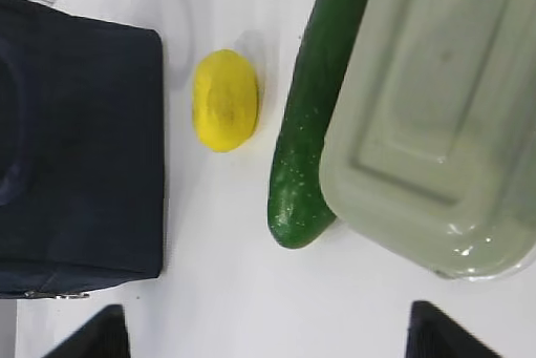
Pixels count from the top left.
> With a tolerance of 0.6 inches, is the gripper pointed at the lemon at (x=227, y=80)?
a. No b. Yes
a
